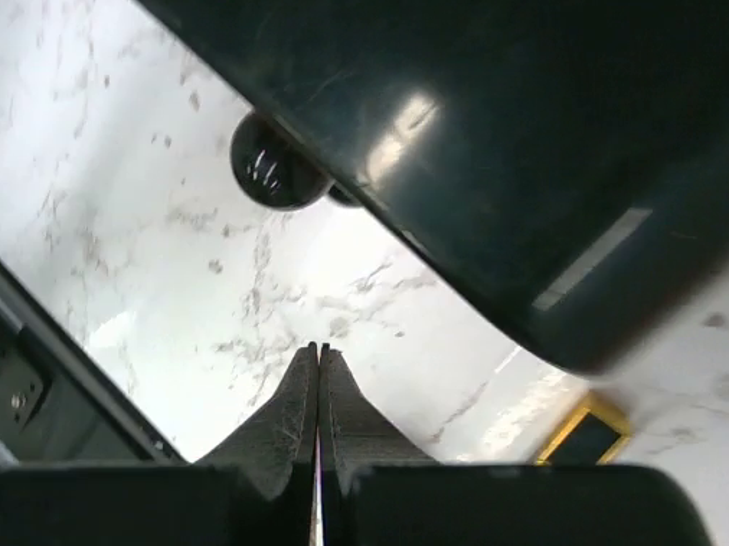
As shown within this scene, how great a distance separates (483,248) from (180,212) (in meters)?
0.293

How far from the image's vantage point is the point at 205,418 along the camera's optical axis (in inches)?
15.26

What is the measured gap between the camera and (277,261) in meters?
0.342

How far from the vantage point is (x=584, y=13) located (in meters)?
0.098

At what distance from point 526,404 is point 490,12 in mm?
236

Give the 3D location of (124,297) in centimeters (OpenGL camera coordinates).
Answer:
(-17.4, -1.8, -39.7)

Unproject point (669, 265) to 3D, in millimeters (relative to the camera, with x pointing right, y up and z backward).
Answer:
(53, 1, -101)

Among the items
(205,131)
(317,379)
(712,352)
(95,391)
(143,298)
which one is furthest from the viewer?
(95,391)

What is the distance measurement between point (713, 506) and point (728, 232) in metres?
0.238

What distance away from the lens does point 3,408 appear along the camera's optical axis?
465 mm

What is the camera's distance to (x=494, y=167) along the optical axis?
4.23 inches

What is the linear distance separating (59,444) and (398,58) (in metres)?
0.467

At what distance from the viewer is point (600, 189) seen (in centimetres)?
10.2

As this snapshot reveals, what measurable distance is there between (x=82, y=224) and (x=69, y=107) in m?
0.082

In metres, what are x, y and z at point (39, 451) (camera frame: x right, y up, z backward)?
(-0.280, -0.154, -0.462)

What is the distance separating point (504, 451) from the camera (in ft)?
1.015

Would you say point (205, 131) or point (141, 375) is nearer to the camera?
point (205, 131)

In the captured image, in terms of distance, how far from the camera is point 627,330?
10.6cm

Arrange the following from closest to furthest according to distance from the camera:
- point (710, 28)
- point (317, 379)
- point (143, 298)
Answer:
point (710, 28) → point (317, 379) → point (143, 298)

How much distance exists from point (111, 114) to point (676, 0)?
0.360 metres

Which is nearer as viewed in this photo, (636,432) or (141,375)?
(636,432)

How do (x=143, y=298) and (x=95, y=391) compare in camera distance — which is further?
(x=95, y=391)

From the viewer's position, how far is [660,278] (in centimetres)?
10.1
